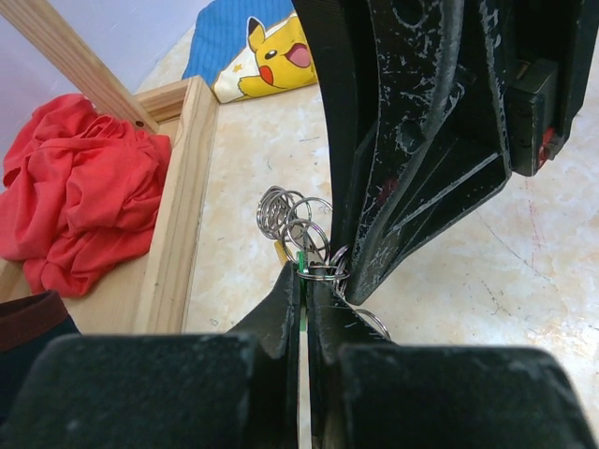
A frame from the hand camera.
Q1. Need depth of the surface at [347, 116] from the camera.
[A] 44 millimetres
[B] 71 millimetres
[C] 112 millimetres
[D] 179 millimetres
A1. C

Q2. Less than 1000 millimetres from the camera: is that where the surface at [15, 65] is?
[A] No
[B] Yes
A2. B

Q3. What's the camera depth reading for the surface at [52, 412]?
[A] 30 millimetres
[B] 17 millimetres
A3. A

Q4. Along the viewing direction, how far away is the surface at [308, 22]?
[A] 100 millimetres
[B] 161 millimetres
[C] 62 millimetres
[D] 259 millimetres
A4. A

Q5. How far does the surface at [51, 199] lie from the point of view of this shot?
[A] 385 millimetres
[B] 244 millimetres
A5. A

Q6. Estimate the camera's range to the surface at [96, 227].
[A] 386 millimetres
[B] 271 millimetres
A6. A

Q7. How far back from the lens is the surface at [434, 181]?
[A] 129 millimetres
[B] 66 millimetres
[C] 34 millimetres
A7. A

